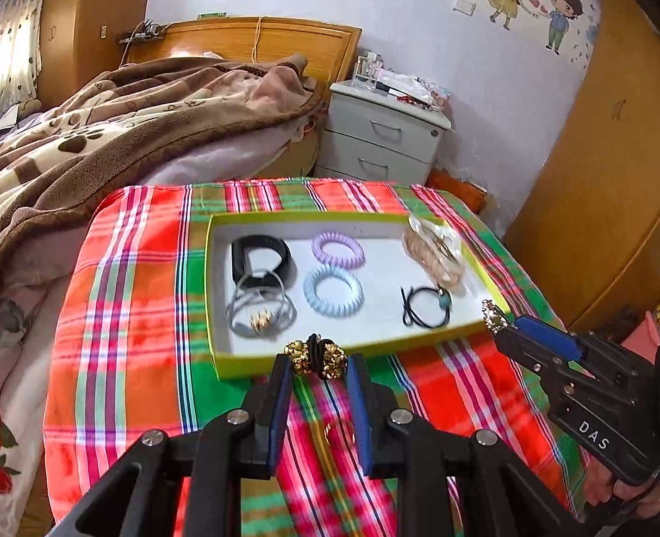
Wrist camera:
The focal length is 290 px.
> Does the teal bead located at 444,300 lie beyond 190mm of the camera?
yes
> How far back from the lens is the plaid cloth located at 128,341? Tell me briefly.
About 172mm.
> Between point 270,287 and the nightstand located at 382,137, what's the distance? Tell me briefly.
About 805mm.
